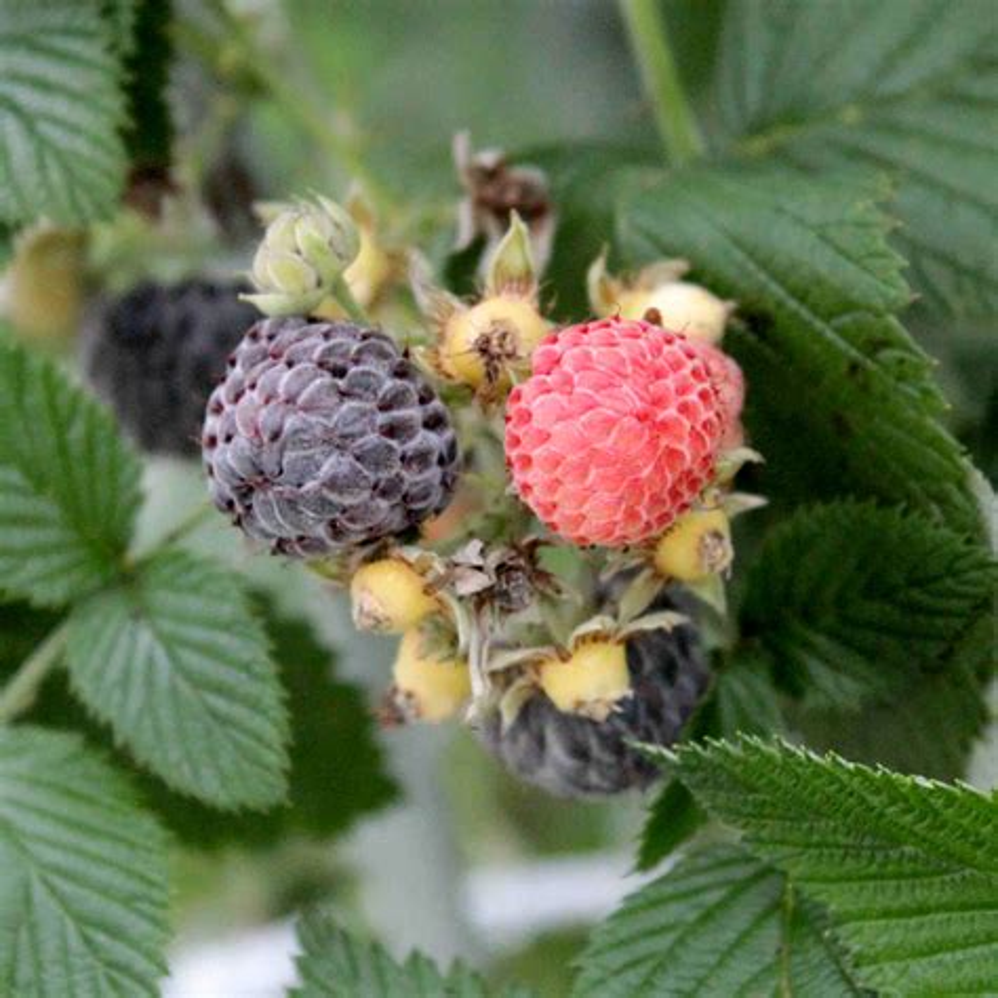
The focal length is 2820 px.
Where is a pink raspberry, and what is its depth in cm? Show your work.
Position in the image: (613, 430)
Edge pixels: (559, 533), (666, 331)
Apparent size = √((666 - 559)² + (533 - 331)²) = 229 px
True size ≈ 1.3 cm
Distance from the camera = focal length · true size / apparent size = 2820 · 1.3 / 229 = 16.0 cm
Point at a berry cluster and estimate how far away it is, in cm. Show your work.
Position in the image: (476, 472)
Edge pixels: (142, 289), (704, 655)
Apparent size = √((704 - 142)² + (655 - 289)²) = 671 px
True size ≈ 4.0 cm
Distance from the camera = focal length · true size / apparent size = 2820 · 4.0 / 671 = 16.8 cm
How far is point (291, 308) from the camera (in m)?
0.170
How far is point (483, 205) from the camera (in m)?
0.195
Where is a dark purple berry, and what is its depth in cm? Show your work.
Position in the image: (327, 438)
Edge pixels: (213, 394), (453, 485)
Apparent size = √((453 - 213)² + (485 - 394)²) = 257 px
True size ≈ 1.5 cm
Distance from the camera = focal length · true size / apparent size = 2820 · 1.5 / 257 = 16.5 cm
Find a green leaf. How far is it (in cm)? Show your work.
Position in the image: (813, 331)
Edge pixels: (704, 171), (969, 533)
Apparent size = √((969 - 704)² + (533 - 171)²) = 449 px
True size ≈ 2.9 cm
Distance from the camera = focal length · true size / apparent size = 2820 · 2.9 / 449 = 18.2 cm
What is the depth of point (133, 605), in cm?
19.8
